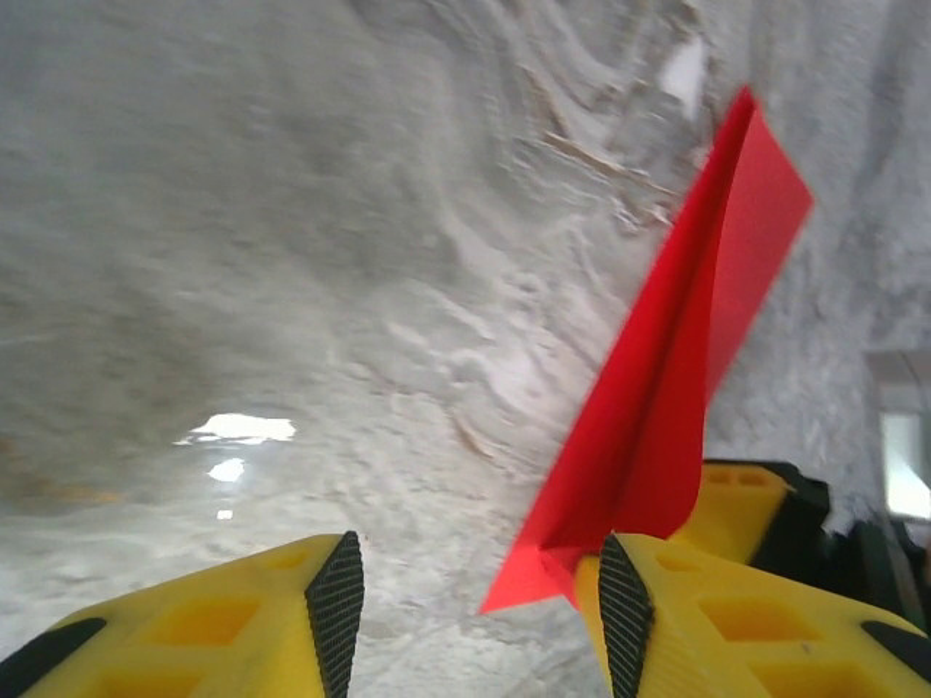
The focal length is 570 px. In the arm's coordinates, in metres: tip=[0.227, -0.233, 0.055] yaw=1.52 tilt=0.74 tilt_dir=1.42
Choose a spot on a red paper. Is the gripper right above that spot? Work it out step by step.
Red paper: at (626, 473)
Going straight down, the gripper lands at: (340, 438)
Offset right in the image ≈ 0.108 m
Offset up in the image ≈ -0.070 m
Image right, in the arm's axes = (cos(yaw), sin(yaw)) = (cos(1.52), sin(1.52)) = (0.051, 0.999)
Image up, in the arm's axes = (-sin(yaw), cos(yaw)) = (-0.999, 0.051)
Move = offset right × image right + offset up × image up = 0.108 × (0.051, 0.999) + (-0.070) × (-0.999, 0.051) = (0.075, 0.104) m
Target = tip + move = (0.227, -0.233) + (0.075, 0.104) = (0.302, -0.129) m
Distance to move = √(0.075² + 0.104²) = 0.128 m
Lined up (within 0.02 m)? 0.128 ≥ 0.02, so no
